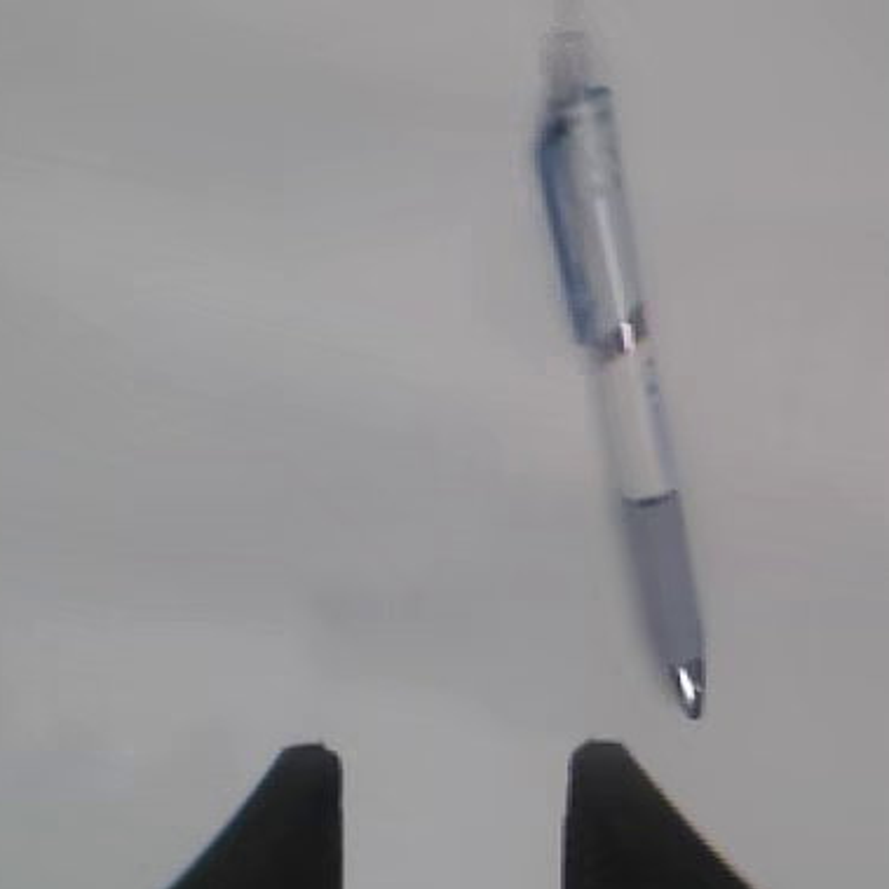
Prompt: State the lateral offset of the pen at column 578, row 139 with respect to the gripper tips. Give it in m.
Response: Right: 0.025 meters

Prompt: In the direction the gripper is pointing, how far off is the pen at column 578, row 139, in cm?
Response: 13.8 centimeters

